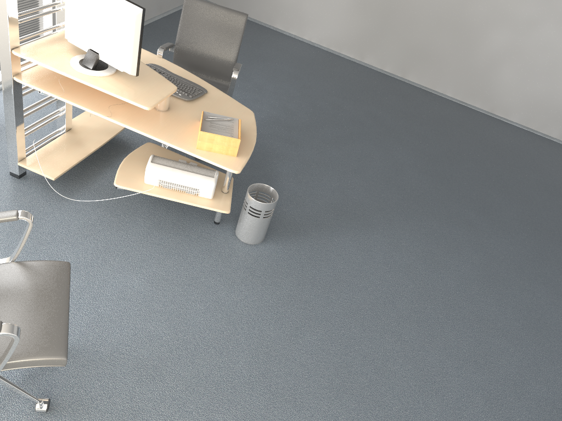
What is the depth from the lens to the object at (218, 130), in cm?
276.8
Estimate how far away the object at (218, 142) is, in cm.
280.2
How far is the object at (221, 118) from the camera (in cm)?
285.2
